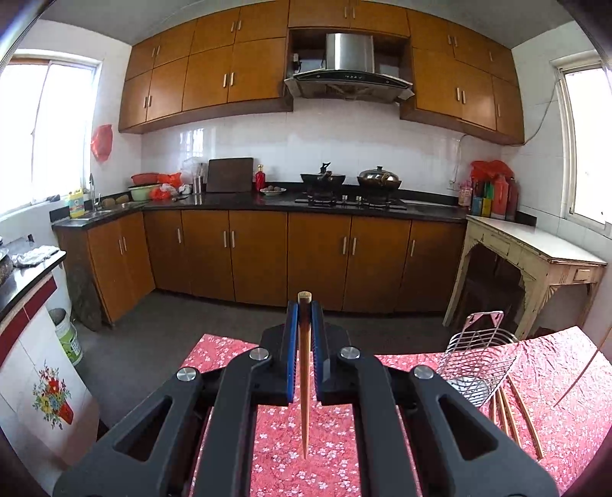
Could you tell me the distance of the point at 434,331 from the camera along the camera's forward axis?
4.510 ft

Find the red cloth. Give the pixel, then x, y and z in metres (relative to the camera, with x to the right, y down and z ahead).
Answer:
(283, 440), at (-0.031, 0.276, 0.256)

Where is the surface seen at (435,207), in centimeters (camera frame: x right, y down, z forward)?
(99.0, -30.9, 158.2)

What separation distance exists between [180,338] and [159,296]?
61.8 centimetres

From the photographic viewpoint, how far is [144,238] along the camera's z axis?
153.3 cm

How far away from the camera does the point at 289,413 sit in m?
0.30

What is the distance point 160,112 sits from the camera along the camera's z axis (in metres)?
1.42

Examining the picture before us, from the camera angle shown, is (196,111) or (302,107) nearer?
(196,111)

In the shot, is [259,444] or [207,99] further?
[207,99]

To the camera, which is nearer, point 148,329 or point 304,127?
point 148,329

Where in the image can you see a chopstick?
(304,382)

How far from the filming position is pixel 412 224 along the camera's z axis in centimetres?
133.3

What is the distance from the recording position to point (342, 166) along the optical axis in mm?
1797

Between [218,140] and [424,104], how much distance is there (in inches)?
66.08

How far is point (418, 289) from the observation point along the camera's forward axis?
1.47 meters

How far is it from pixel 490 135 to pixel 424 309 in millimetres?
1565

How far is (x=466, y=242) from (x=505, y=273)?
434 millimetres

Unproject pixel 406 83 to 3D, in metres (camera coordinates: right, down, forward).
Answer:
(0.656, -1.072, 1.153)

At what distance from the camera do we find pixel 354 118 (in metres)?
1.67
